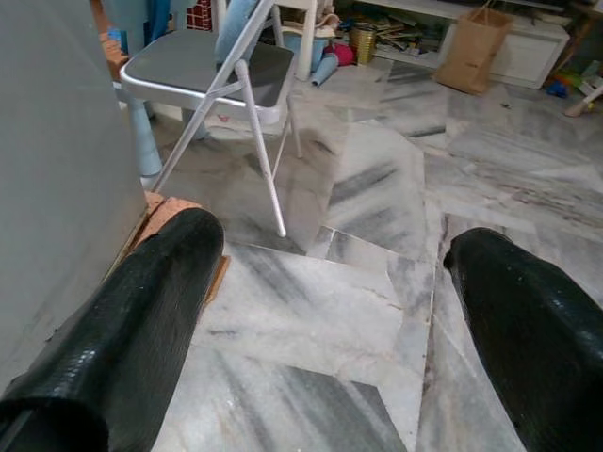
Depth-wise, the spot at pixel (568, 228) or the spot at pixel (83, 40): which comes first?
the spot at pixel (83, 40)
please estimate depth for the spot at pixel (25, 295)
508 mm
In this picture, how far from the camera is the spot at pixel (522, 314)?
72 mm
